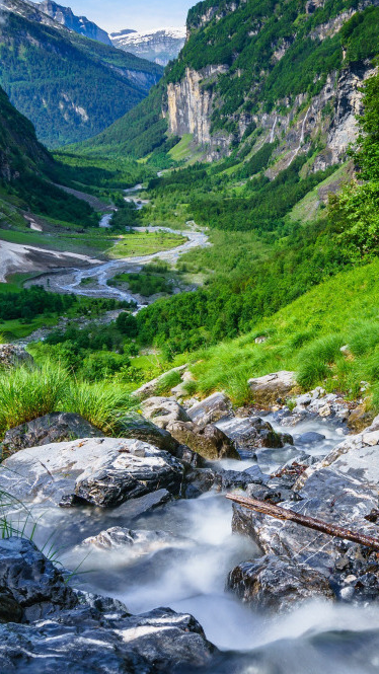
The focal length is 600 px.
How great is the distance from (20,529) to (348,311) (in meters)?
15.3

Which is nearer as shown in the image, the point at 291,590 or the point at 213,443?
the point at 291,590

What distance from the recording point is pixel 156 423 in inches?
537

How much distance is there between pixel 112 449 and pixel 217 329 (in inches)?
1239

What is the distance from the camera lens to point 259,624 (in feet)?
19.0

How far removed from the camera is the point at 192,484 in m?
9.54

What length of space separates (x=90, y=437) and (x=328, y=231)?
52.2 meters

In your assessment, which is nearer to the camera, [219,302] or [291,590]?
[291,590]

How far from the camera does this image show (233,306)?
43129mm

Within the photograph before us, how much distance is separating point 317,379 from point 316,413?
1.97m

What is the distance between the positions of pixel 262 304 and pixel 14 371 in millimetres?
29005

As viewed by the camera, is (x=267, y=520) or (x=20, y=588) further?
(x=267, y=520)

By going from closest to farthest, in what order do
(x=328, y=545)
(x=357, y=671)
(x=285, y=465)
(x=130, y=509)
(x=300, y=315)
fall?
(x=357, y=671), (x=328, y=545), (x=130, y=509), (x=285, y=465), (x=300, y=315)

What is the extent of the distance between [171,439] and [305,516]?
14.8 feet

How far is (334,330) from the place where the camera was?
18987 millimetres

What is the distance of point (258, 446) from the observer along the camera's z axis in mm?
12196

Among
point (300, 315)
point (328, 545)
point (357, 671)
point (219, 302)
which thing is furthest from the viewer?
point (219, 302)

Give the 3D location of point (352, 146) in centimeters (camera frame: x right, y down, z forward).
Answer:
(849, -988, 3094)

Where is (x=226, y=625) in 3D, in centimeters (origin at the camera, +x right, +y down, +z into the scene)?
(38, 289, 592)

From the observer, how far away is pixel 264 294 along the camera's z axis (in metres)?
40.6

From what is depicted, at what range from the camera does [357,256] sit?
2698cm

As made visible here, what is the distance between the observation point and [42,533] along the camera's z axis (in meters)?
7.75

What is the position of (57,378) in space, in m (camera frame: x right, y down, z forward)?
(-2.45, 0.78, 11.34)
